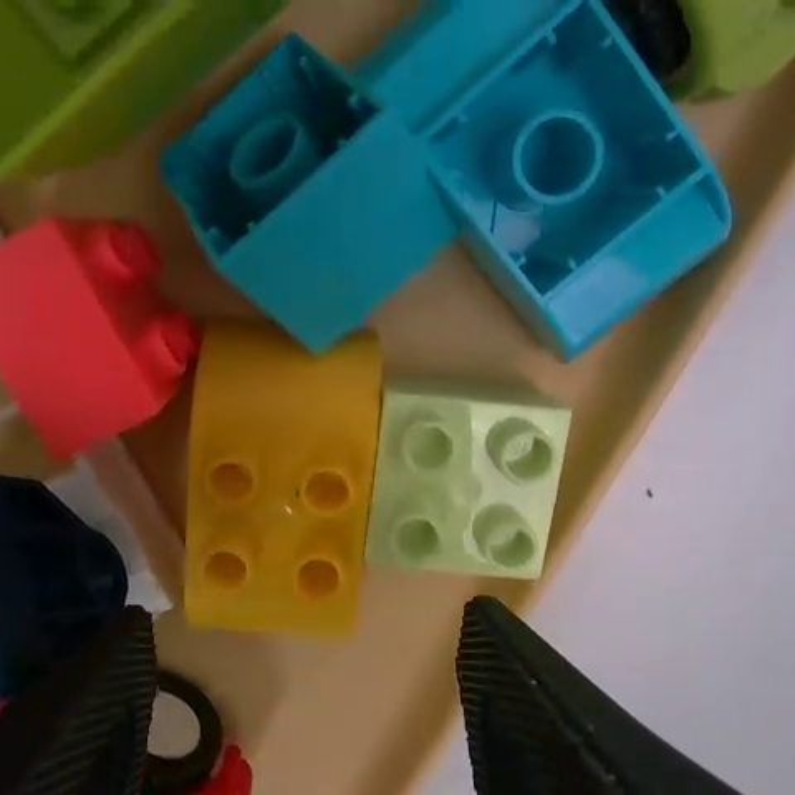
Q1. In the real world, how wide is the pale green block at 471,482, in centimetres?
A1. My estimate is 3.1 cm.

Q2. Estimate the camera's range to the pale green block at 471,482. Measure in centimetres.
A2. Its depth is about 11.2 cm.

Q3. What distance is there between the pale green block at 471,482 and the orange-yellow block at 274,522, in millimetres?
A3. Best guess: 35 mm.

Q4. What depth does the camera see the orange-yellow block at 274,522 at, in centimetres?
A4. 11.3 cm or so.

